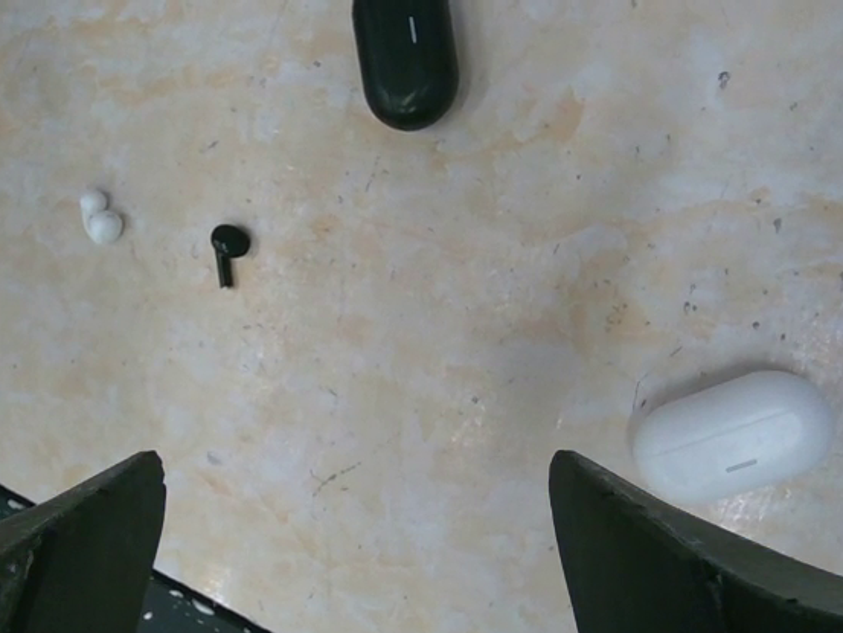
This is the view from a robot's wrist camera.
Input: How far should the jaws open to grab the white case @ (734,433) in m?
Output: 0.039 metres
Input: What's the camera depth reading for the white case @ (734,433) in m?
Output: 0.232 metres
